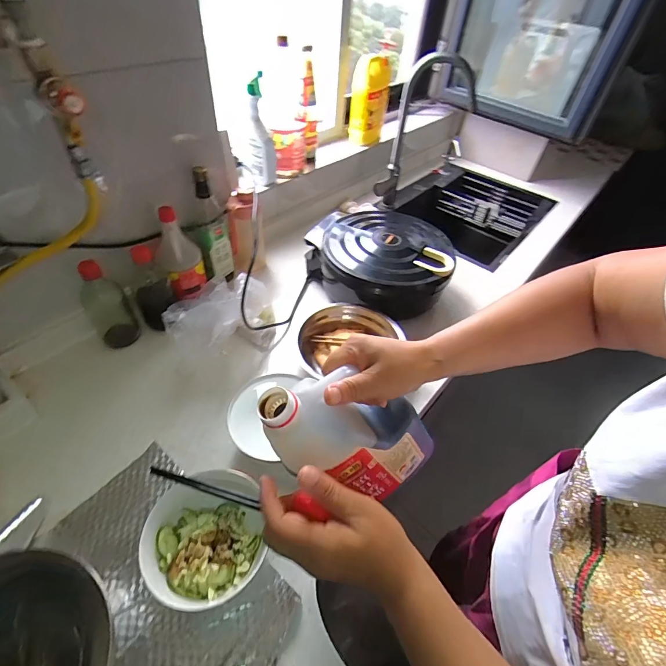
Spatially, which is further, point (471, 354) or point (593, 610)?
point (471, 354)

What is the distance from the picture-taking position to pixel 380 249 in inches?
32.27

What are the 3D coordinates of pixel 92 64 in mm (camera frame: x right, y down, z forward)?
(-381, -426, 585)

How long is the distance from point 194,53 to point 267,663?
0.92 metres

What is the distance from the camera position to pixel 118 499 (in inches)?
21.34

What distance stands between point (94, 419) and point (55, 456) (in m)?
0.08

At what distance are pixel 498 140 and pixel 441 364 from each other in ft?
4.44

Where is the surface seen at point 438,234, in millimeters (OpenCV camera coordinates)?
(251, -234, 875)

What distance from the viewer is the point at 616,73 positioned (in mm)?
1251

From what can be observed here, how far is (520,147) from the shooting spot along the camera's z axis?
140.9 centimetres

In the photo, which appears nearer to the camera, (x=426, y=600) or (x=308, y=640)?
(x=426, y=600)

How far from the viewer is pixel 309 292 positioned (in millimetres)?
918

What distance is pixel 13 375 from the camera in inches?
25.53

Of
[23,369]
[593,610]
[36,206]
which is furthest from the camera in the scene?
[36,206]

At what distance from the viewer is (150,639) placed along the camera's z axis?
436mm

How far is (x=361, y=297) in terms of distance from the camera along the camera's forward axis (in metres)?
0.79

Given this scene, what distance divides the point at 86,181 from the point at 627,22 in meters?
1.60

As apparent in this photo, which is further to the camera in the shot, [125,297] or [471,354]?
[125,297]

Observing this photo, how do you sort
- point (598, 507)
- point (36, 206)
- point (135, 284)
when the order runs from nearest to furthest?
point (598, 507), point (135, 284), point (36, 206)

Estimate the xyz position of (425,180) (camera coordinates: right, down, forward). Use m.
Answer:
(0.337, -0.557, 1.346)

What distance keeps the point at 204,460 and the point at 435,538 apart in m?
1.04

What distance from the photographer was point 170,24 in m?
0.60

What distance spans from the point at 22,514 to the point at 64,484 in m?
0.12
